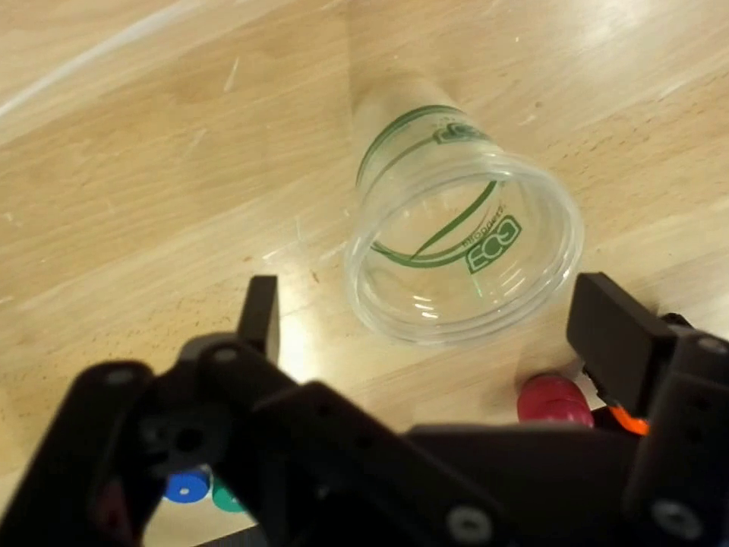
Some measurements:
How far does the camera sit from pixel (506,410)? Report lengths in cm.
43.0 centimetres.

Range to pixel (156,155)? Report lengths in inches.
12.0 inches.

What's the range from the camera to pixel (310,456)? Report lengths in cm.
8.2 centimetres.

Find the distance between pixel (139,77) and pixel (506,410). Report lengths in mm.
338 millimetres.

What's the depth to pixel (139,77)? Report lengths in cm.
28.4 centimetres.

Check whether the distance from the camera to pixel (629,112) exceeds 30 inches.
No.

